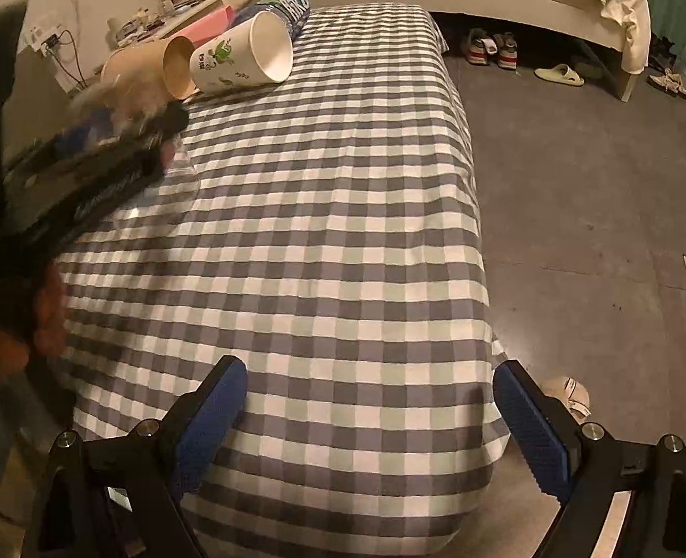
Could you estimate how far the surface at (491, 6) is from the camera?
(A) 81.8 centimeters
(B) 21.2 centimeters
(C) 52.2 centimeters
(D) 33.3 centimeters
Answer: A
Estimate the distance that separates the surface at (410, 494) and the surface at (424, 508).
Answer: 0.9 centimeters
Depth to the surface at (436, 406), please.
(A) 21.6 centimeters
(B) 12.2 centimeters
(C) 38.4 centimeters
Answer: B
depth from camera for the surface at (173, 300)
(A) 9.2 centimeters
(B) 16.8 centimeters
Answer: B
